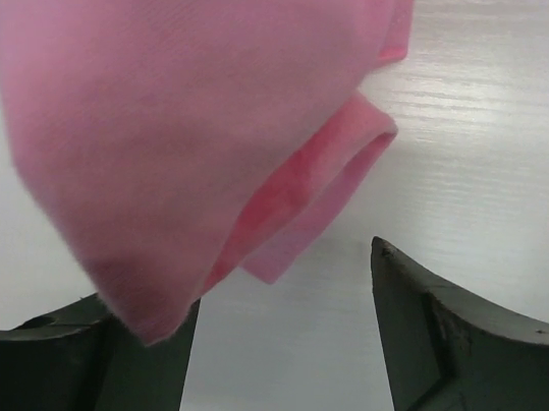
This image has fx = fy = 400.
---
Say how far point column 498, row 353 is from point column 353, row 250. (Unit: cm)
approx. 10.7 cm

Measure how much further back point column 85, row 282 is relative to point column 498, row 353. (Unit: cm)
approx. 13.5 cm

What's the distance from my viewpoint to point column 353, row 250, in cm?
approx. 16.5 cm

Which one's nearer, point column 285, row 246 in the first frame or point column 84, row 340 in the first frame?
point column 84, row 340 in the first frame

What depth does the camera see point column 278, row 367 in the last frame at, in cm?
approx. 18.6 cm

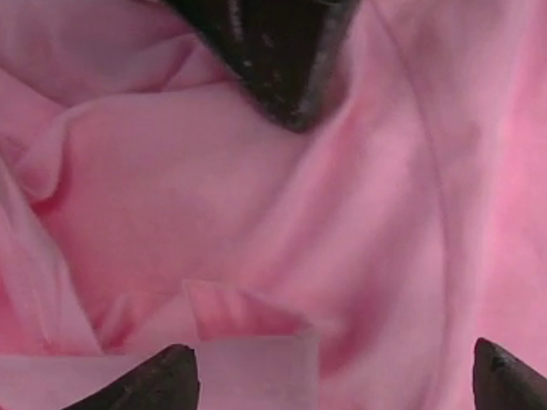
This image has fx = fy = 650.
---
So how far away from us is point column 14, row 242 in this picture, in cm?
approx. 19.0 cm

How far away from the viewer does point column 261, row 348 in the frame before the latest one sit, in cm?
approx. 18.5 cm

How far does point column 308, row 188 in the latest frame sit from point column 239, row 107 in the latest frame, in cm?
approx. 3.0 cm

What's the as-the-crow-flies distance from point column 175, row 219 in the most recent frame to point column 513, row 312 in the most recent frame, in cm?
approx. 10.5 cm

